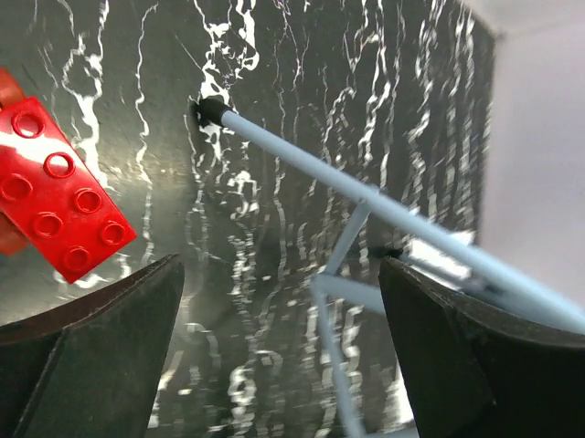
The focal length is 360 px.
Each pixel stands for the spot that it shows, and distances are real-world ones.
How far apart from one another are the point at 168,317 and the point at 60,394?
0.207ft

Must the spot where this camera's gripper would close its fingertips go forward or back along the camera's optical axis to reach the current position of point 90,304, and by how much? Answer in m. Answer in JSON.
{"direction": "back", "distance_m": 0.058}

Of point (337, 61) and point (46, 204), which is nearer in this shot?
point (46, 204)

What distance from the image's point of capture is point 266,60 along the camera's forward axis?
33.8 cm

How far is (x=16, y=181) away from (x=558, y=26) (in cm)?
86.0

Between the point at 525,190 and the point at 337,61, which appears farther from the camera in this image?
the point at 525,190

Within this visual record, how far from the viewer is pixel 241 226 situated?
338mm

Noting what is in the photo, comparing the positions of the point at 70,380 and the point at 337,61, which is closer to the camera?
the point at 70,380

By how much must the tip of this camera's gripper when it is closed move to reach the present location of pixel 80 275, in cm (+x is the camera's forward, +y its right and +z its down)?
(-0.9, -7.9, 0.3)

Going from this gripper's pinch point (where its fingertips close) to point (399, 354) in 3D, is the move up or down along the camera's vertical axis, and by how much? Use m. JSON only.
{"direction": "down", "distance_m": 0.029}

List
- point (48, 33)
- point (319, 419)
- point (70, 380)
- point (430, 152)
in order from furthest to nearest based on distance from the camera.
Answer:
point (430, 152)
point (319, 419)
point (48, 33)
point (70, 380)

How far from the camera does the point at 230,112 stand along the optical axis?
0.925 ft

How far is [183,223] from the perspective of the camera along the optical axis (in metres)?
0.30

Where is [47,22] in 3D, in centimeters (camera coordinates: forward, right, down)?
(22.5, -15.1, -12.7)

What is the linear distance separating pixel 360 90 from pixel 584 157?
0.47 meters

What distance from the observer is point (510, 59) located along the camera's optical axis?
2.307 feet

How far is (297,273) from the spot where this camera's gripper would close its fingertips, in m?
0.24

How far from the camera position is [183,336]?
0.31 metres

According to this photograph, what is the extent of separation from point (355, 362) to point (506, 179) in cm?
49.4

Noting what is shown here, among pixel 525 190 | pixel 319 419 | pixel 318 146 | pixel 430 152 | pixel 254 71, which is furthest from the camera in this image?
pixel 525 190

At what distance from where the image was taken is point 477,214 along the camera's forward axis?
0.70 meters

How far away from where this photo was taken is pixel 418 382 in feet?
0.36

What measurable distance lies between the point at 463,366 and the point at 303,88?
1.108 ft

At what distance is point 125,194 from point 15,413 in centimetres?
22.4

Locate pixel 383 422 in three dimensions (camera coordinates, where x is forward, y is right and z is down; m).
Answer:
(0.542, 0.149, 0.306)

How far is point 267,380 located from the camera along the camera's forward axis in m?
0.38

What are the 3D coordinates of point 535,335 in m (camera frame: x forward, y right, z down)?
(0.069, 0.049, 0.022)
